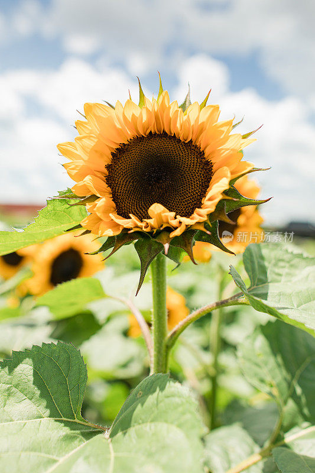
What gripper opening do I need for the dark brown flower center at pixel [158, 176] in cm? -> 8.2 cm.
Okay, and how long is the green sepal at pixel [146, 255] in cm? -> 4.1 cm.
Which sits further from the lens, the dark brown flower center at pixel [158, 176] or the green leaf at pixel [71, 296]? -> The green leaf.
